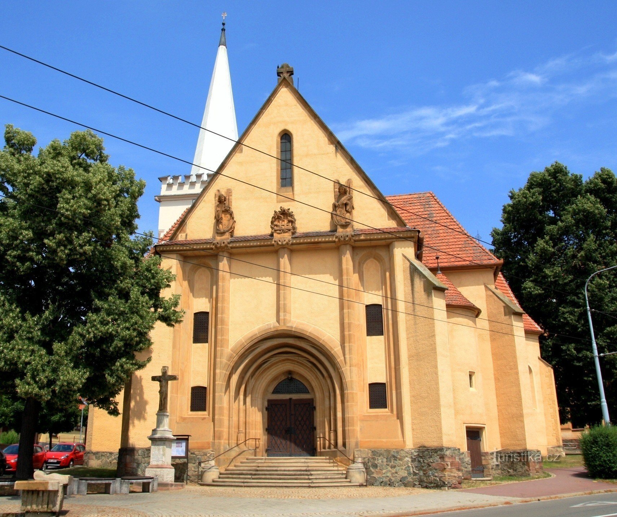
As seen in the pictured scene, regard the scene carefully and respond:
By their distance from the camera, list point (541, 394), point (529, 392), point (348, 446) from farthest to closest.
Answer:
point (541, 394) → point (529, 392) → point (348, 446)

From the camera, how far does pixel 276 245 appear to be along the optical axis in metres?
23.5

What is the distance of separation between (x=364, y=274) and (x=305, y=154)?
17.7ft

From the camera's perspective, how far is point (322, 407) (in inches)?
897

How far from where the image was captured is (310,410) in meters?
23.3

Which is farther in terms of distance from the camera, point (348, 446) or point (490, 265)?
point (490, 265)

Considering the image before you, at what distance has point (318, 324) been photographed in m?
22.9

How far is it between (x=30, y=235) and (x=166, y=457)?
8169 millimetres

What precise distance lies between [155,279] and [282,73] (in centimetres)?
1075

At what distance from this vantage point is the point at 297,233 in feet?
77.8

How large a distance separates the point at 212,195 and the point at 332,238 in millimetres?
5386

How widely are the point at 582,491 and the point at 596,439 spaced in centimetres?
445

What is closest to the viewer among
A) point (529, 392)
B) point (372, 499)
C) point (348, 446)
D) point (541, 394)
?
point (372, 499)

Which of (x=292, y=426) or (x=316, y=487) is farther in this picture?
(x=292, y=426)

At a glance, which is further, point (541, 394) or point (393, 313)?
point (541, 394)

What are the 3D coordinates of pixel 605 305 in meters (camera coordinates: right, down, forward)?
(16.24, 2.58, 33.94)

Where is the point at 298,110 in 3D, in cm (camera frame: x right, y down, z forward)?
(-43, -605, 2534)

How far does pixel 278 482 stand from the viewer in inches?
780

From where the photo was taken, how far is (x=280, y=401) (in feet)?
77.6

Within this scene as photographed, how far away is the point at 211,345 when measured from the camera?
76.4ft

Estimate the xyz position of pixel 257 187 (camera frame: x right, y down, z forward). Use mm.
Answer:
(-2008, -2793, 24312)

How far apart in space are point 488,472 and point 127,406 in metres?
13.6

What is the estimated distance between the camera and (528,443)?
2417cm
